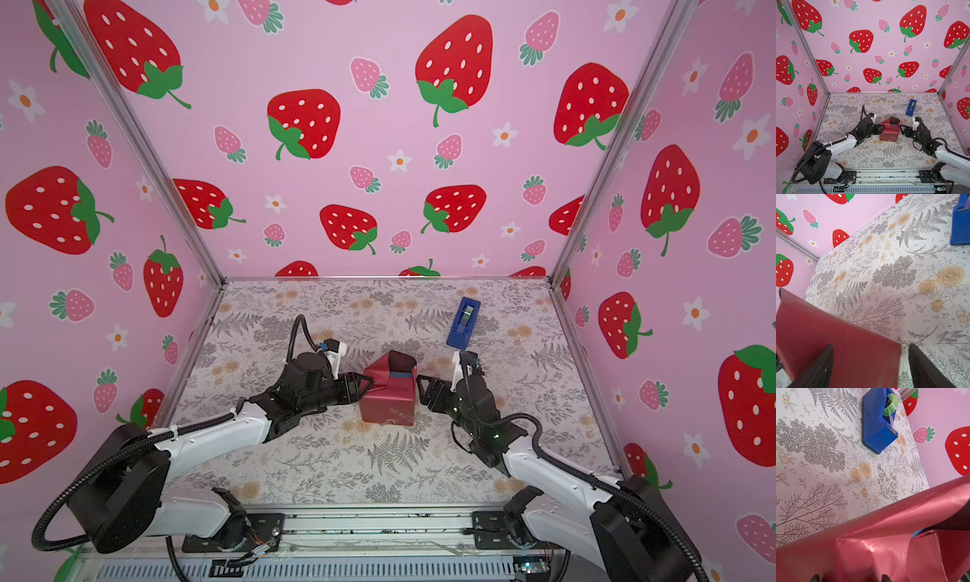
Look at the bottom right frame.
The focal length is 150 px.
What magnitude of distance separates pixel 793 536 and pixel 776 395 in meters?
0.20

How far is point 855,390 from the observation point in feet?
1.35

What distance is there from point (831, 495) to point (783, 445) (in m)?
0.10

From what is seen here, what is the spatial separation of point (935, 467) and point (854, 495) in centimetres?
49.9

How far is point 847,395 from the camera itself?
1.229 ft

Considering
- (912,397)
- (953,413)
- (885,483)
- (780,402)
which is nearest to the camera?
(780,402)

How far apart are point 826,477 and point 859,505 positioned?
0.276 feet

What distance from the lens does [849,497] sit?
274 millimetres

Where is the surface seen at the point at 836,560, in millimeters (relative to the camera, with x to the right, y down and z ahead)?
(-20, 39, 76)

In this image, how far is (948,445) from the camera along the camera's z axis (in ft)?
2.15

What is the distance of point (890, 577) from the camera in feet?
0.32

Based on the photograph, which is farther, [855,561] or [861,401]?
[861,401]

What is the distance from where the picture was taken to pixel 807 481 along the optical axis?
21.6 centimetres

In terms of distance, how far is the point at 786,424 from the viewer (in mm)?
218

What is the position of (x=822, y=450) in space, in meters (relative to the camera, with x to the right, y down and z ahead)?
(-0.092, -0.058, 0.259)

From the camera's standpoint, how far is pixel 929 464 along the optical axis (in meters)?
0.69

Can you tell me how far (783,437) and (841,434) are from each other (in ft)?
0.42

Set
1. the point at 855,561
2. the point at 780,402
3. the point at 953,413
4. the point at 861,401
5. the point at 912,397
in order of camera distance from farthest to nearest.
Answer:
the point at 912,397 > the point at 953,413 > the point at 861,401 > the point at 780,402 > the point at 855,561

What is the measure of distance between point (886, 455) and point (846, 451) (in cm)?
16.3

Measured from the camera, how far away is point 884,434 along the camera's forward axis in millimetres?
348

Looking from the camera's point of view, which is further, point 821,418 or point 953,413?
point 953,413

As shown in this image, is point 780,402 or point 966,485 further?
point 780,402

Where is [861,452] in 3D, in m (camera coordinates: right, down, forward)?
(-0.031, -0.067, 0.347)
